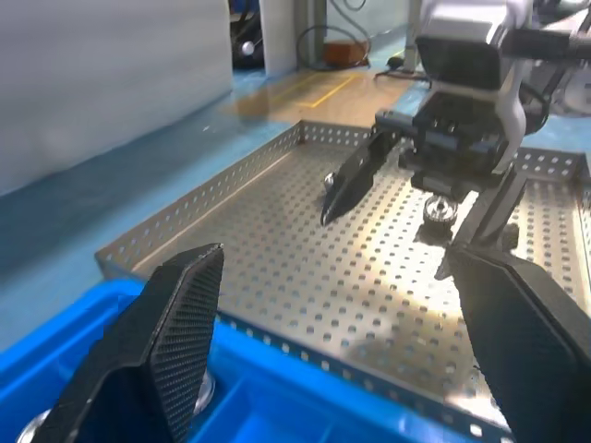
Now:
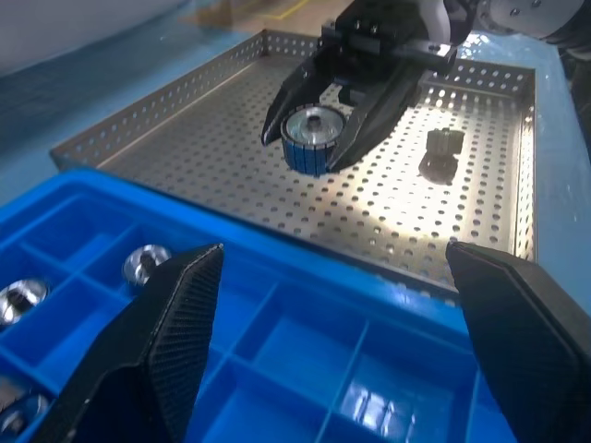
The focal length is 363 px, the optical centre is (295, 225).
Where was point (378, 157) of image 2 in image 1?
[425, 252]
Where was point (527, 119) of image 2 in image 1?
[585, 205]
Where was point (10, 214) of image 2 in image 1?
[49, 334]
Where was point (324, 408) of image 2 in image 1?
out of view
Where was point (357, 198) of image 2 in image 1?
[408, 303]
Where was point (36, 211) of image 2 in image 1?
[75, 329]
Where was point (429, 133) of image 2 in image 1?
hidden
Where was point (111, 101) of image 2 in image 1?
[155, 193]
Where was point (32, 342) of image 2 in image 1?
out of view
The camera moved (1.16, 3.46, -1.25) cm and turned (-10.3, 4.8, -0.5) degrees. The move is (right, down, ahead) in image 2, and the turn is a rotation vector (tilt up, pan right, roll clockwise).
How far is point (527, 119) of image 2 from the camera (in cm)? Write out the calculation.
Same point in image 1: (585, 205)
Lens distortion: too large to triangulate
Depth ≈ 39.2 cm
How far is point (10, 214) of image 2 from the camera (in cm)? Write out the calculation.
Same point in image 1: (49, 334)
Lens distortion: too large to triangulate
Depth ≈ 23.1 cm
